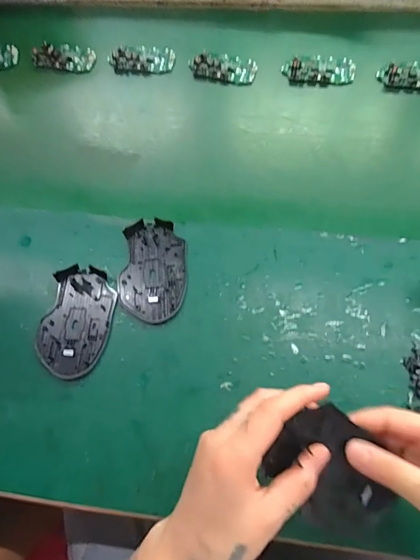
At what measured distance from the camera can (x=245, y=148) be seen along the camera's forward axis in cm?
47.9

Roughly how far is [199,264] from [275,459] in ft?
0.720

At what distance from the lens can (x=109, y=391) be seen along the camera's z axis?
1.209ft

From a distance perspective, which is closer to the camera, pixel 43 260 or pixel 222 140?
pixel 43 260

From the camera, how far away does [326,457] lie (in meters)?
0.253

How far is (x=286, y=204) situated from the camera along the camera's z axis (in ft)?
1.438

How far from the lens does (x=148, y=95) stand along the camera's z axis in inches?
20.85

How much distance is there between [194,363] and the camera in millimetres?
375

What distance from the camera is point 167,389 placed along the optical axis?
0.365m

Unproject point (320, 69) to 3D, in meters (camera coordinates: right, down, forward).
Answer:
(0.154, -0.293, 0.520)

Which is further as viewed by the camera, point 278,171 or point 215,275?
point 278,171

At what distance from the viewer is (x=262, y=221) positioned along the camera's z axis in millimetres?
433

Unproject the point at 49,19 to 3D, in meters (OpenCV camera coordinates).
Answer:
(-0.260, -0.421, 0.602)

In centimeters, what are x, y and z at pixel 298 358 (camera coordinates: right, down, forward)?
(8.8, 7.9, 37.3)

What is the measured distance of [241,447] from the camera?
236mm

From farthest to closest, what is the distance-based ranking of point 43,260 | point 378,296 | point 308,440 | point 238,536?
point 43,260 > point 378,296 > point 308,440 > point 238,536

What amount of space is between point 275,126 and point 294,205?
0.418 feet

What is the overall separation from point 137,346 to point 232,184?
0.226 meters

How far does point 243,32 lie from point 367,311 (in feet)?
1.567

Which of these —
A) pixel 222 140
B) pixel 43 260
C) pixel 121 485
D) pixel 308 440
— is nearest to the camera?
pixel 308 440

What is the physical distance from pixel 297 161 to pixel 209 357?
0.266 metres

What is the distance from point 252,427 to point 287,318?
16.9cm
